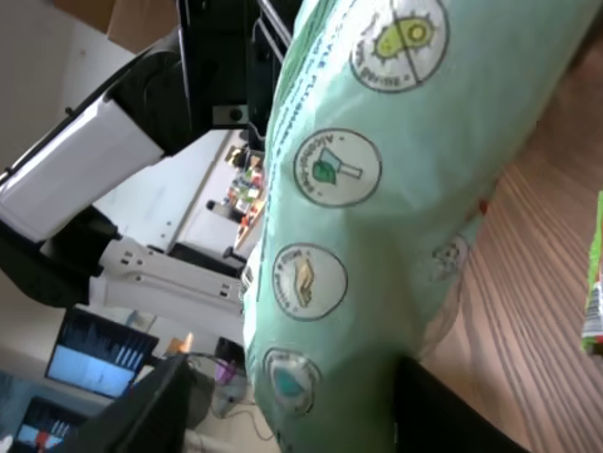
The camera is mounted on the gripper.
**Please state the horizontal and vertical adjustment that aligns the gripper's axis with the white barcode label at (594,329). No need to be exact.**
right: 0.21 m, then down: 0.12 m

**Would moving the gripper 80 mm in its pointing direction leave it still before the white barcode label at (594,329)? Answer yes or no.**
yes

